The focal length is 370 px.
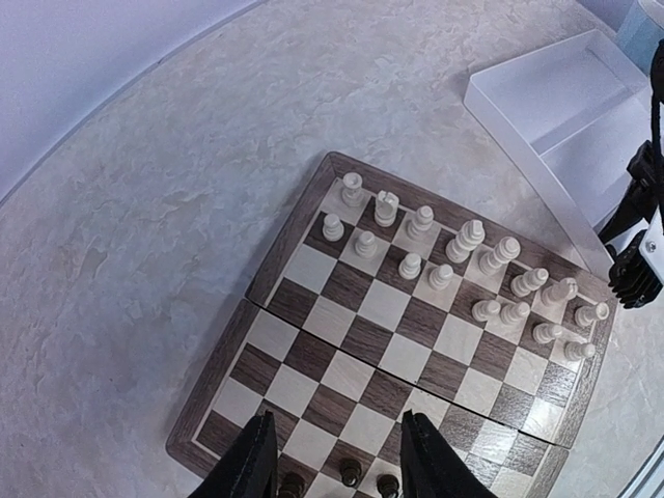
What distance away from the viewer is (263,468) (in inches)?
3.05

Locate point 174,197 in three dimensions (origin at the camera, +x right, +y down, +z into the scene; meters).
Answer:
(-0.154, -0.051, 0.333)

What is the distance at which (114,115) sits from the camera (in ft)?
1.235

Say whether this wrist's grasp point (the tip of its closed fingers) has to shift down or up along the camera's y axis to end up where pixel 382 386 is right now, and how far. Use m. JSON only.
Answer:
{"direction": "down", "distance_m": 0.046}

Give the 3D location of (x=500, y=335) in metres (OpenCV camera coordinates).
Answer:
(0.125, 0.064, 0.250)

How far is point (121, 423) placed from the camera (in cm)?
26.9

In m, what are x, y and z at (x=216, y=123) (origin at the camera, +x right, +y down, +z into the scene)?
(-0.122, -0.132, 0.356)

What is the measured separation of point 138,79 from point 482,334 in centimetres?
49.3

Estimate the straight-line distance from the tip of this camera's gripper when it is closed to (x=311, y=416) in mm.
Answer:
165

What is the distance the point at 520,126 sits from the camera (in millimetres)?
331

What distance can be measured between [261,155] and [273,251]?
0.363ft

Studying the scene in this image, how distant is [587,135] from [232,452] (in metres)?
0.433

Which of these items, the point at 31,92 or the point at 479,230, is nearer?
the point at 479,230

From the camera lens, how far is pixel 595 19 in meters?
0.397

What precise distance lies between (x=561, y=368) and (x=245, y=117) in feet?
1.224

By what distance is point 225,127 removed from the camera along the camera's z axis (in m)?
0.354

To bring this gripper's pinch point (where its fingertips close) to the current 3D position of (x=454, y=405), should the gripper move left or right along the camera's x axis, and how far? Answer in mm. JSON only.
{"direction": "right", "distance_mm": 86}

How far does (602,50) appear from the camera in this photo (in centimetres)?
35.1

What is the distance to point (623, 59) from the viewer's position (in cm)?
32.9

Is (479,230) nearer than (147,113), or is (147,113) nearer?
(479,230)

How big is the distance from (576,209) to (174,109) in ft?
1.379

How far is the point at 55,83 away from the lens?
334 millimetres

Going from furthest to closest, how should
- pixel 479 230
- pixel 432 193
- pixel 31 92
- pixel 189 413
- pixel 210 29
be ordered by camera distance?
pixel 210 29, pixel 31 92, pixel 432 193, pixel 189 413, pixel 479 230

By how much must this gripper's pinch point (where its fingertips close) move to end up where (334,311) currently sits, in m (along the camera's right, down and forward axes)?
(0.000, -0.006, 0.171)

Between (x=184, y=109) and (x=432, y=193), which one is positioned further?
(x=184, y=109)

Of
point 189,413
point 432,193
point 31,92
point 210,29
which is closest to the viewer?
point 189,413

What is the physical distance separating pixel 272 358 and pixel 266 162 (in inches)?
7.14
